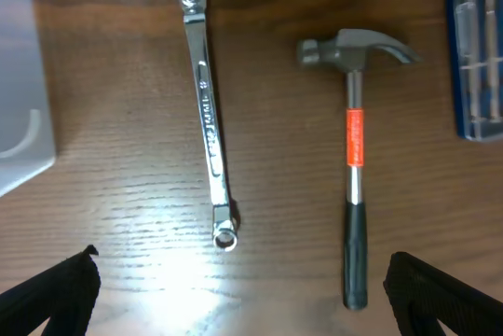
What two moves in the plane at right angles to the fingers would put the TCP in line with the blue tool case located at (494, 65)?
right 5.7 inches, up 2.1 inches
For alignment with the red-banded hammer located at (352, 159), would you move the gripper left or right?
right
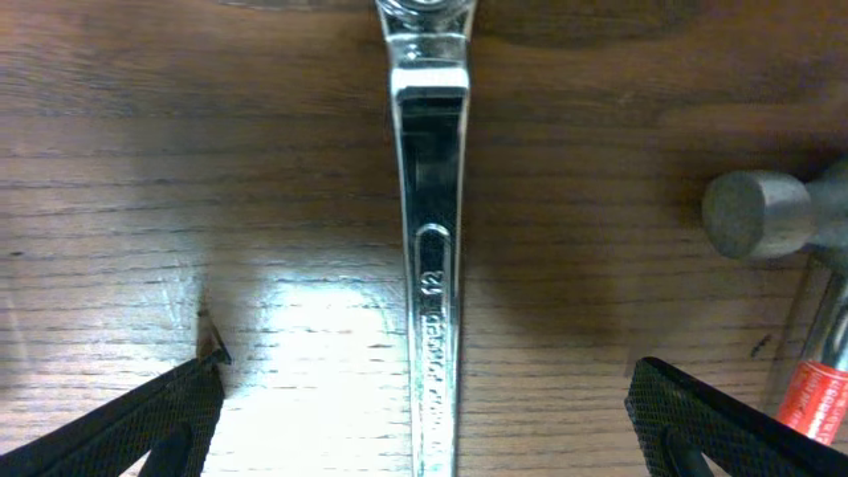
What two moves in the plane at right angles to the fingers would put the TCP in line with the steel wrench located at (431, 199)?
right 0.1 inches, up 1.8 inches
For alignment with the hammer located at (761, 217), would you move the gripper left or right?
right
